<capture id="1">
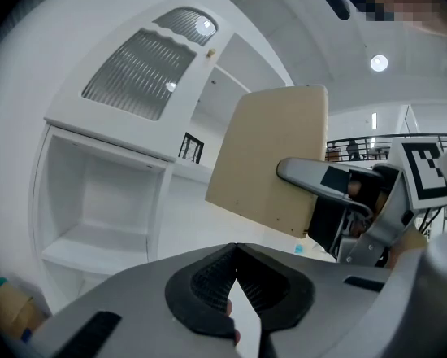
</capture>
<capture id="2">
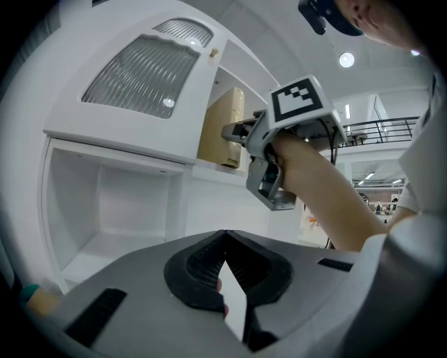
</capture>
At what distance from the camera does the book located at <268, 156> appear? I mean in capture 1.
0.152 metres
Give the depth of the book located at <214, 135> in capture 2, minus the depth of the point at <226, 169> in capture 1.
0.062 metres
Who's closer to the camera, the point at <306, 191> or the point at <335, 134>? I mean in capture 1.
The point at <306, 191>
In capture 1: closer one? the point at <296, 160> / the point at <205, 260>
The point at <205, 260>
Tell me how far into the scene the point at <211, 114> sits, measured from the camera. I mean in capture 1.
0.542 metres
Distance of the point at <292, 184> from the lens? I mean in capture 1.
0.122 metres
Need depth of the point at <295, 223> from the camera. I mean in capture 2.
0.582 metres
